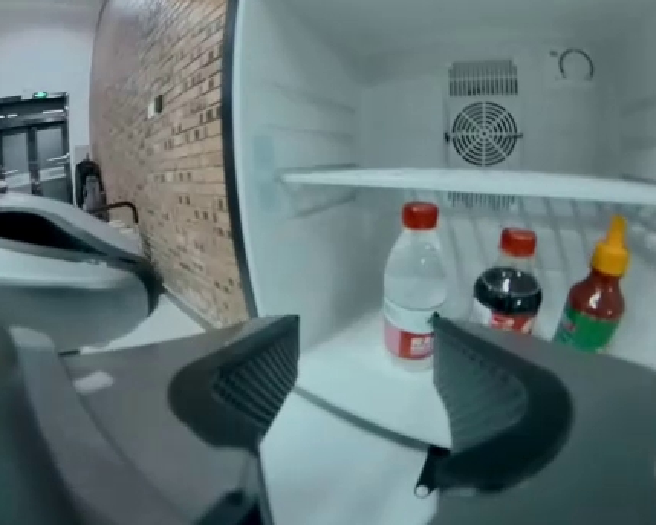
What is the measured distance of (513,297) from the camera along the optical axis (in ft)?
0.493

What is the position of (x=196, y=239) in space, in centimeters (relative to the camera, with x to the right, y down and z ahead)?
(-69.8, -9.9, 116.3)

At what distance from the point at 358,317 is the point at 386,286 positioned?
131mm

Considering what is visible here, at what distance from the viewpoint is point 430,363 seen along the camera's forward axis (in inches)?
9.16

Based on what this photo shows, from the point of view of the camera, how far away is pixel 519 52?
5.56 inches

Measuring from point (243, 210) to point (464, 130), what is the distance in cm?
26.5

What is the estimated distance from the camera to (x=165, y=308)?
1.784 meters

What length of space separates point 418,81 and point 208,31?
3.316 feet

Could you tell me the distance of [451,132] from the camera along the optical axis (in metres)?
0.230

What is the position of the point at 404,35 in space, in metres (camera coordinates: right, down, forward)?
(0.090, -0.282, 0.192)

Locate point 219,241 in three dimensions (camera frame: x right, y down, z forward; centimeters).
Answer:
(-49.3, -8.3, 101.5)

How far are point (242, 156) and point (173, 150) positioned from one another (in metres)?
1.238

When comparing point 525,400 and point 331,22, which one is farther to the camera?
point 331,22

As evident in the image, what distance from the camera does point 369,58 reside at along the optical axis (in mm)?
246

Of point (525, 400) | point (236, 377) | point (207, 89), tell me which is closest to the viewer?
point (525, 400)

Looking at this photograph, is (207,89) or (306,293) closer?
(306,293)

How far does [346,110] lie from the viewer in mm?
257

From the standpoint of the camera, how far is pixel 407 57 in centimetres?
21.9

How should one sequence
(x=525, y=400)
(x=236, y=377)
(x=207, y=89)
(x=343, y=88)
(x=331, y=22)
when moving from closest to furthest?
(x=525, y=400) → (x=236, y=377) → (x=331, y=22) → (x=343, y=88) → (x=207, y=89)

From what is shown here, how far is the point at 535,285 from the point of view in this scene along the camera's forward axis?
0.483ft

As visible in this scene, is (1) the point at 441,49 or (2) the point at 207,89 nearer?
(1) the point at 441,49

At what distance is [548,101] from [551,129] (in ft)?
0.112

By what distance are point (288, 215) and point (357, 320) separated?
0.604 feet
